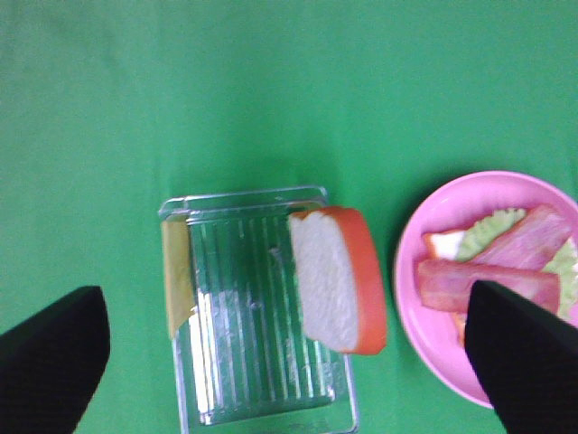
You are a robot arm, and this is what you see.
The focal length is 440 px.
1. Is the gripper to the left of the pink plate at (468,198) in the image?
Yes
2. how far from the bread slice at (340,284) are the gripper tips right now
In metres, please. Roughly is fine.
0.17 metres
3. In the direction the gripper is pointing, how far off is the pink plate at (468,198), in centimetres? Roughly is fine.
29 centimetres
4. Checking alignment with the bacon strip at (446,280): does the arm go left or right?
Right
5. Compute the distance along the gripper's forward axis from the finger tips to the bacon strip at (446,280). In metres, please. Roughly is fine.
0.23 metres
